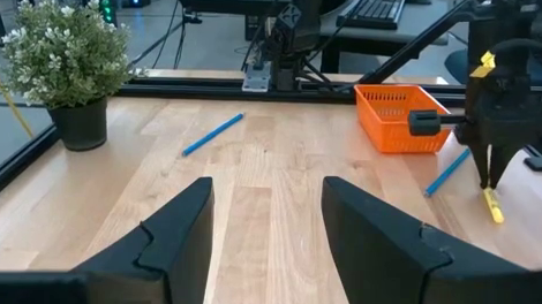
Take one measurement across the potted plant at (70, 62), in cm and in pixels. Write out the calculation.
Real size ≈ 14.3 cm
Endpoints: (33, 103), (108, 23)
Size in pixels = √((108 − 33)² + (103 − 23)²) = 110 px
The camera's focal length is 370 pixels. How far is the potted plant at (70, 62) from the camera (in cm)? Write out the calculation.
Distance = focal length × real size / size in pixels = 370 × 14.3 / 110 = 48.1 cm
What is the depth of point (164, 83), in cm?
79.0
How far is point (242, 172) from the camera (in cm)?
51.3
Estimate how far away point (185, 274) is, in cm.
7.1
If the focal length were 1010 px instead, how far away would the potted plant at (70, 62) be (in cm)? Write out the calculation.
Distance = focal length × real size / size in pixels = 1010 × 14.3 / 110 = 131.3 cm
